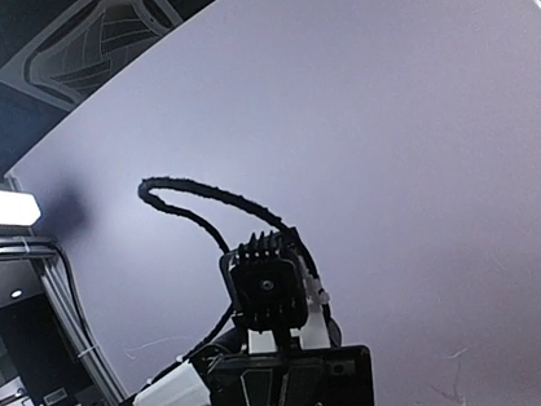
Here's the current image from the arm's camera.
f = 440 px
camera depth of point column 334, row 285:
65.7cm
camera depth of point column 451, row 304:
62.2cm
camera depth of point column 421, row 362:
62.3cm
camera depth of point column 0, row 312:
74.1cm
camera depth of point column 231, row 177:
69.7cm
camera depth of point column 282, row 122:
68.9cm
